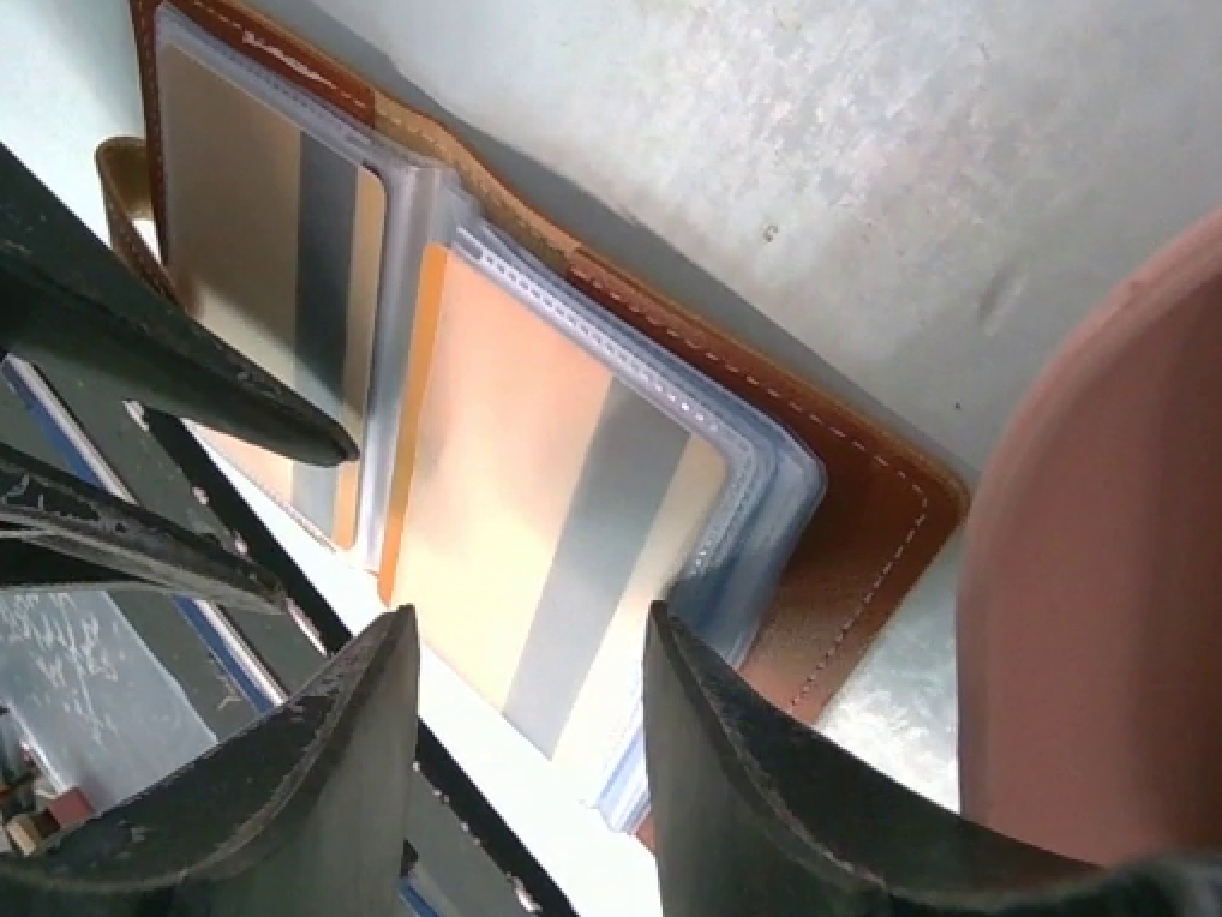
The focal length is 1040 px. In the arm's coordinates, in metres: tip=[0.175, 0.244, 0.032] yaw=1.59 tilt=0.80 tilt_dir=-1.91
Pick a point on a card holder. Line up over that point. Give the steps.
Card holder: pixel (879, 519)
Spot straight below the gripper: (588, 588)
Gap right in the picture ≈ 0.039 m
Gap up in the picture ≈ 0.030 m
Picture right, in the arm's axes = (cos(yaw), sin(yaw)) = (cos(1.59), sin(1.59)) = (-0.019, 1.000)
Picture up, in the arm's axes = (-sin(yaw), cos(yaw)) = (-1.000, -0.019)
Move = gap right · picture right + gap up · picture up = 0.039 · (-0.019, 1.000) + 0.030 · (-1.000, -0.019) = (-0.031, 0.038) m
Goal = tip + move = (0.175, 0.244) + (-0.031, 0.038) = (0.144, 0.282) m
Distance to move = √((-0.031)² + 0.038²) = 0.049 m
Lined up to begin with (within 0.02 m)? 0.049 ≥ 0.02, so no
